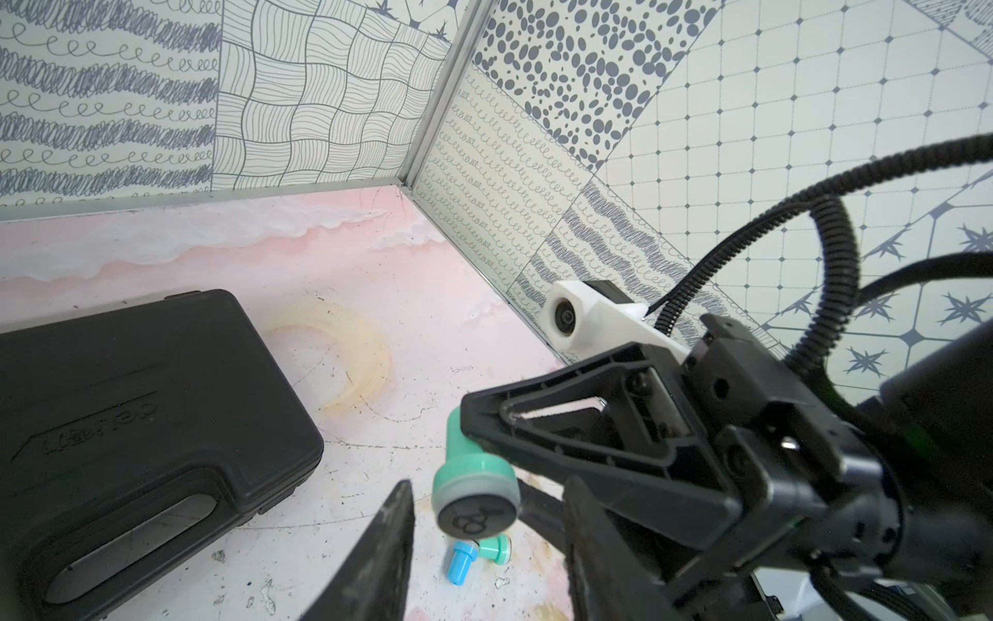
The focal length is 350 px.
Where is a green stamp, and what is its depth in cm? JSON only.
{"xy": [476, 502], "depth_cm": 10.0}
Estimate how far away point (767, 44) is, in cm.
45.7
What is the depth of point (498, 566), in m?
0.38
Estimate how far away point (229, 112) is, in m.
0.45
